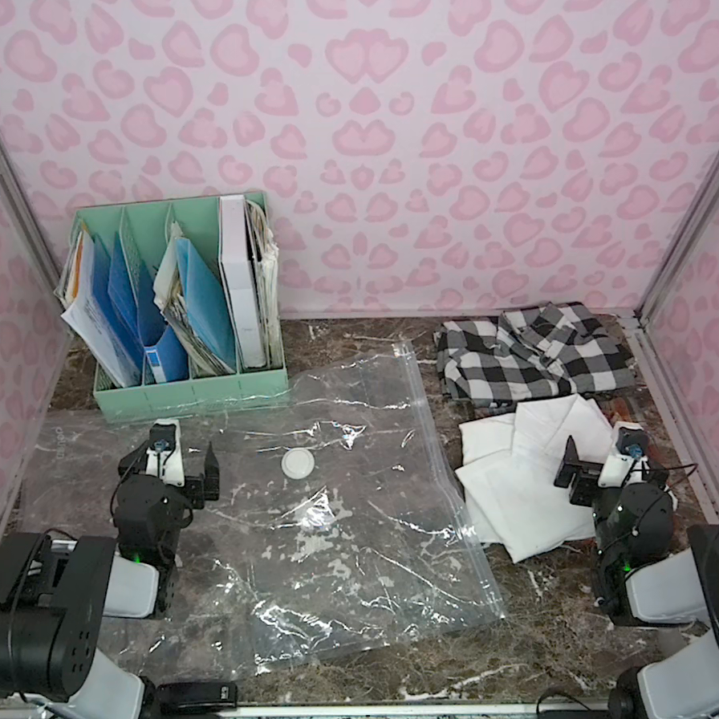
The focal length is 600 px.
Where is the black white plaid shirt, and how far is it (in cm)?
(578, 343), 114.3 cm
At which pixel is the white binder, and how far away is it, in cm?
(236, 249), 96.5 cm
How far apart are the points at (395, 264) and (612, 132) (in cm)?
43.0
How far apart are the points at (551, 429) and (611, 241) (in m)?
0.416
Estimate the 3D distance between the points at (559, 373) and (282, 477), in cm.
53.9
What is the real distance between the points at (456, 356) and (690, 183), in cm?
49.9
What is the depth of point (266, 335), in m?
1.051
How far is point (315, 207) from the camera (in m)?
1.092
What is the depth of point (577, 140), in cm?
99.1
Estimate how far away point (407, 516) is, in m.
0.962
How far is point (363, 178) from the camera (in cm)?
104.7
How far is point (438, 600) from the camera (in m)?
0.871
